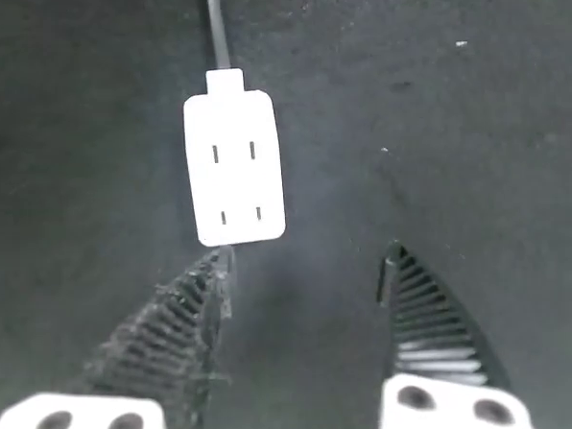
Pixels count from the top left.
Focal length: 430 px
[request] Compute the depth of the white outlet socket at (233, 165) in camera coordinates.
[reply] 0.141 metres
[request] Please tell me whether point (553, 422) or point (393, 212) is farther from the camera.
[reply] point (553, 422)
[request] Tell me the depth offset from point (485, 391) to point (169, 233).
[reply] 0.083 metres
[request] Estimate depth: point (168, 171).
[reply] 0.155 metres
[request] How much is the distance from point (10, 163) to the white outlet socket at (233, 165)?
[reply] 0.075 metres
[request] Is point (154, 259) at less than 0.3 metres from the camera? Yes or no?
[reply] yes
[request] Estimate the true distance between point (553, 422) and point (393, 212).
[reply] 0.165 metres
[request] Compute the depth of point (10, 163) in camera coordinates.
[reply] 0.143 metres
